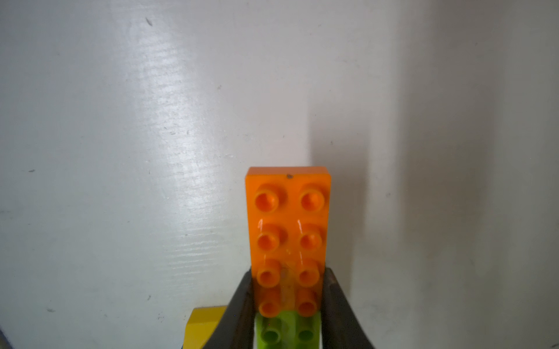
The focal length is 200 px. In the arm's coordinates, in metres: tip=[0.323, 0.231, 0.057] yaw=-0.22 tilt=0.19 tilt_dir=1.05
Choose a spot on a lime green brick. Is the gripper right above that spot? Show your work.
Lime green brick: pixel (290, 331)
Where the gripper would land: (283, 283)
Error right in the image ≈ 0.002 m
Error up in the image ≈ -0.019 m
Image right, in the arm's axes = (cos(yaw), sin(yaw)) = (cos(-0.22), sin(-0.22)) = (0.976, -0.218)
Image up, in the arm's axes = (-sin(yaw), cos(yaw)) = (0.218, 0.976)
Move = error right × image right + error up × image up = 0.002 × (0.976, -0.218) + (-0.019) × (0.218, 0.976) = (-0.002, -0.019) m
Target = tip + move = (0.323, 0.231) + (-0.002, -0.019) = (0.321, 0.212) m
Length of the move = √((-0.002)² + (-0.019)²) = 0.019 m
Lined up (within 0.02 m)? 0.019 < 0.02, so yes
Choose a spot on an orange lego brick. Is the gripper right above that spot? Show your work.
Orange lego brick: pixel (288, 193)
Where the gripper would land: (283, 283)
Error right in the image ≈ 0.001 m
Error up in the image ≈ 0.046 m
Image right, in the arm's axes = (cos(yaw), sin(yaw)) = (cos(-0.22), sin(-0.22)) = (0.976, -0.218)
Image up, in the arm's axes = (-sin(yaw), cos(yaw)) = (0.218, 0.976)
Move = error right × image right + error up × image up = 0.001 × (0.976, -0.218) + 0.046 × (0.218, 0.976) = (0.011, 0.045) m
Target = tip + move = (0.323, 0.231) + (0.011, 0.045) = (0.334, 0.276) m
Length of the move = √(0.011² + 0.045²) = 0.046 m
Lined up (within 0.02 m)? 0.046 ≥ 0.02, so no
